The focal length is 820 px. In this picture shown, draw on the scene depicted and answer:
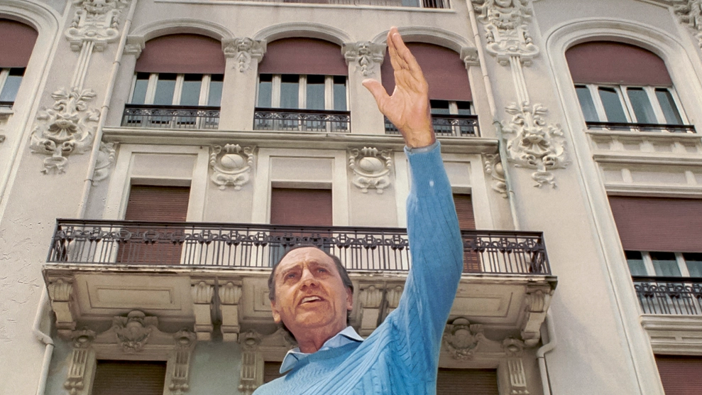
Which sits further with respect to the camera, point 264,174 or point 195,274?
point 264,174

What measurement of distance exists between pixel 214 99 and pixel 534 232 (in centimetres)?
611

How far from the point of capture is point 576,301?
1094 centimetres

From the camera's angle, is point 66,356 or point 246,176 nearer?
point 66,356

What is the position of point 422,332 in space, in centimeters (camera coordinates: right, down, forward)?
(28, 53, 322)

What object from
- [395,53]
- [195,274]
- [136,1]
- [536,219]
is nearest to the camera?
[395,53]

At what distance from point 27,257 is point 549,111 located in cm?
848

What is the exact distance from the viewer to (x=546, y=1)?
16072 millimetres

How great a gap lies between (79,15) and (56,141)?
344cm

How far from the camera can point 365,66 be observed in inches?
569

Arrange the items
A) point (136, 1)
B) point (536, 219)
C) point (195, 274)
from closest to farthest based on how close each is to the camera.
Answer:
point (195, 274)
point (536, 219)
point (136, 1)

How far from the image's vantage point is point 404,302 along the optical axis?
129 inches

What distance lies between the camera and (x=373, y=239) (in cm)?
1099

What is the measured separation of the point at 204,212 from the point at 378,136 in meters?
3.01

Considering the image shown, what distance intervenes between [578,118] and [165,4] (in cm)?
789

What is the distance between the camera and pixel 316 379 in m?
3.33

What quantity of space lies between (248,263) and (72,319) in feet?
7.53

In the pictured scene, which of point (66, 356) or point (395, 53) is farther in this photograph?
point (66, 356)

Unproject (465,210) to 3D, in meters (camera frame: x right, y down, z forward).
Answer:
(1.72, 0.20, 12.36)

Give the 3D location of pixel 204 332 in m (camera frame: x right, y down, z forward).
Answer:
(-1.84, 1.69, 10.23)

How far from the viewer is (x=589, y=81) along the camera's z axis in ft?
48.7

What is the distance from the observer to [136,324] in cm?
1019

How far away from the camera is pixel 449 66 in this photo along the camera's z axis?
589 inches
